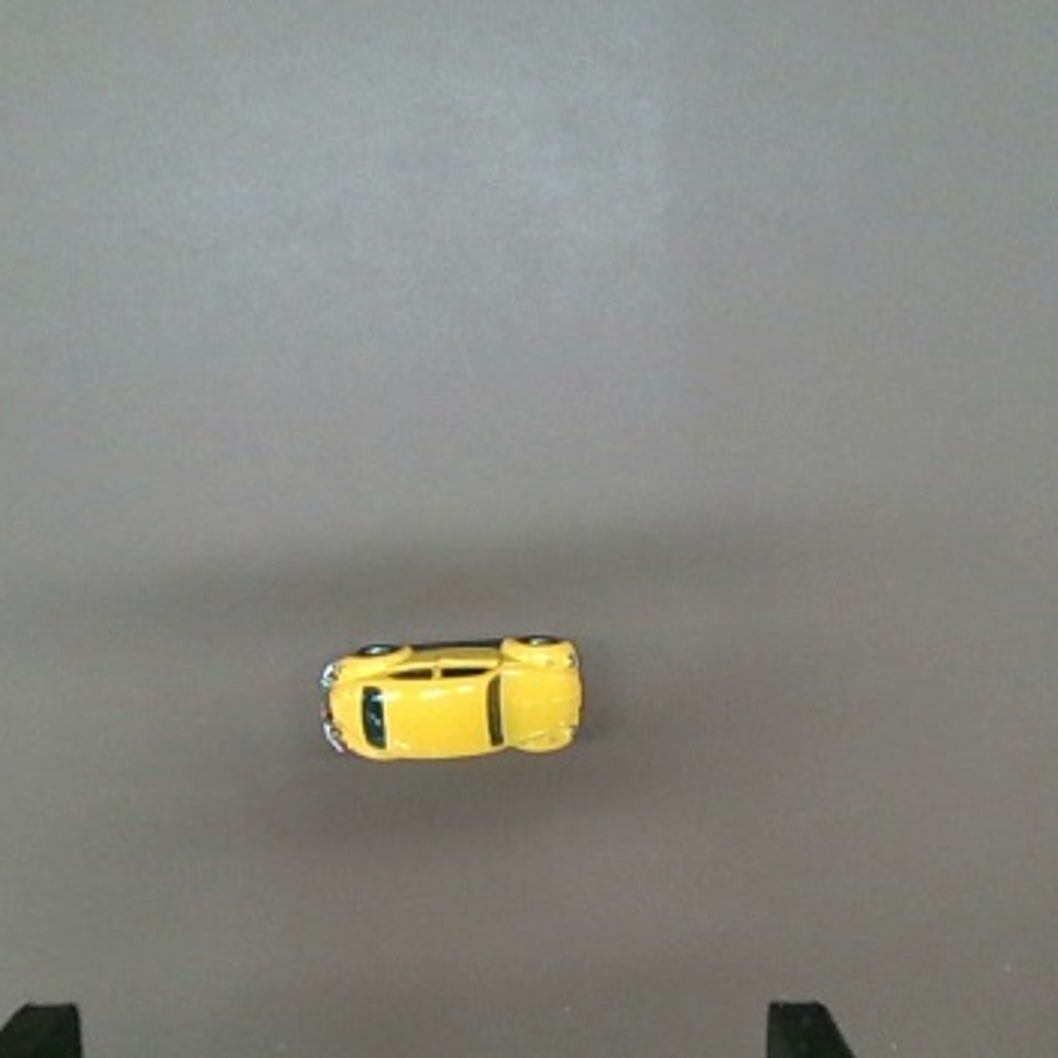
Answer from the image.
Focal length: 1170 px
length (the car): 4.3 in.
